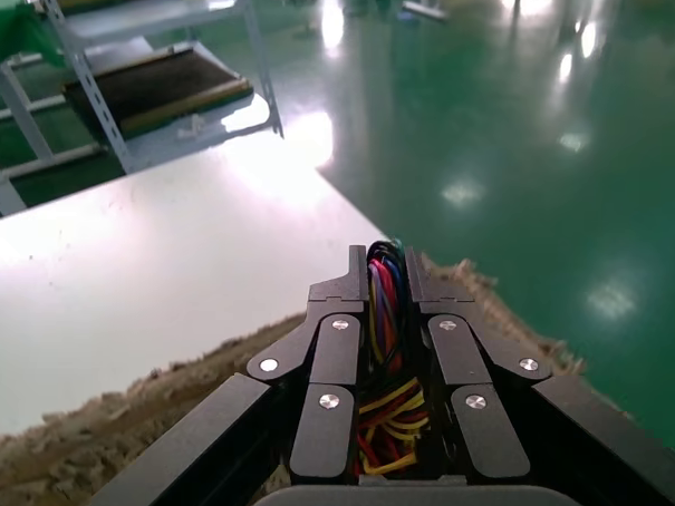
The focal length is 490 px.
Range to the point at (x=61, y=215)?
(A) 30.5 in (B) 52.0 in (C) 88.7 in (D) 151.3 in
(A) 30.5 in

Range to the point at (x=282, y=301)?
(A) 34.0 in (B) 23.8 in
(B) 23.8 in

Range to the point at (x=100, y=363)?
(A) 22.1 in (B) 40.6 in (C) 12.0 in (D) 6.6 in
(A) 22.1 in

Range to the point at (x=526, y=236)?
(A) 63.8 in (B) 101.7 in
(A) 63.8 in

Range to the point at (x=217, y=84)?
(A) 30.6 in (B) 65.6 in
(B) 65.6 in

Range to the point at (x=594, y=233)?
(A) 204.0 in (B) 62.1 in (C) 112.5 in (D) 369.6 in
(B) 62.1 in

